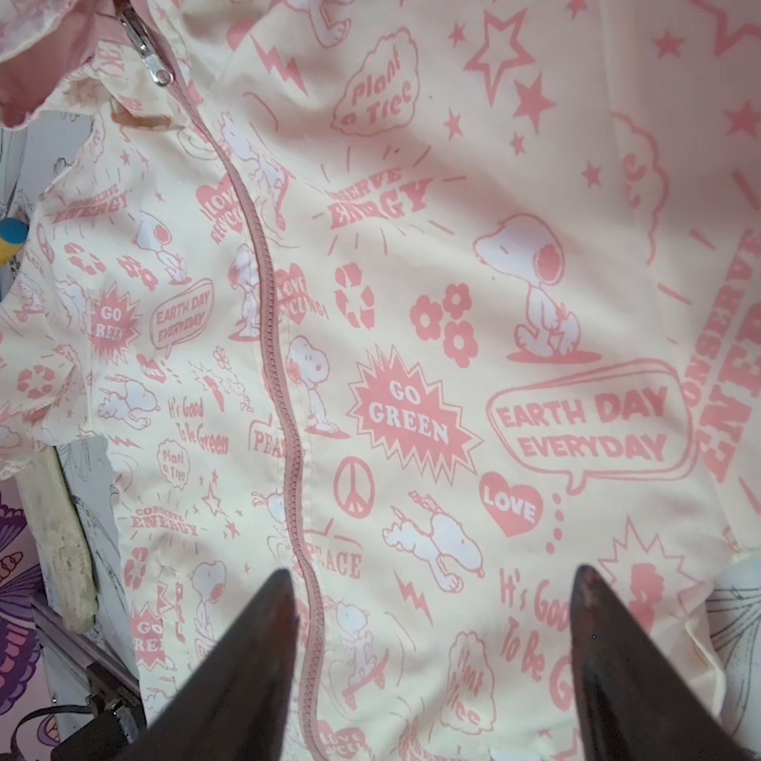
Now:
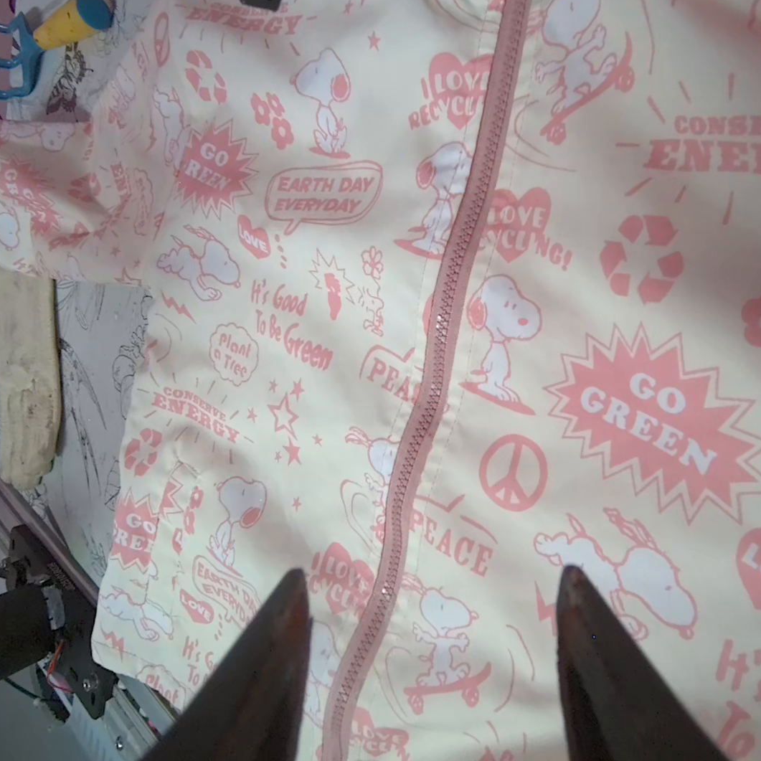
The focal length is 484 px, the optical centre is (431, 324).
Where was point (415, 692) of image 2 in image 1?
[348, 692]
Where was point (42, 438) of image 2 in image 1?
[81, 583]
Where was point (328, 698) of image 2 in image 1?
[299, 721]
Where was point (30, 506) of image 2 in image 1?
[95, 645]
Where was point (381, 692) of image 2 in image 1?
[330, 702]
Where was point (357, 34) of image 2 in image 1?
[148, 194]
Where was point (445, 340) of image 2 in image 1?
[283, 399]
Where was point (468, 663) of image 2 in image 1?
[375, 654]
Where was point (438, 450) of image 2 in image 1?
[307, 489]
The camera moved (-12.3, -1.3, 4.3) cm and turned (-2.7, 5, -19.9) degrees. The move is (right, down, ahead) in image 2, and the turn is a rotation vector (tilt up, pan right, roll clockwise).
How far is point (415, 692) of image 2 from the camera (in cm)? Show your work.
Same point in image 1: (348, 692)
Lens distortion: small, but non-square pixels can throw off triangulation
Depth ~ 22.7 cm
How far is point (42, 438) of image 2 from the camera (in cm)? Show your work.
Same point in image 1: (81, 583)
Lens distortion: small, but non-square pixels can throw off triangulation
Depth ~ 45.2 cm
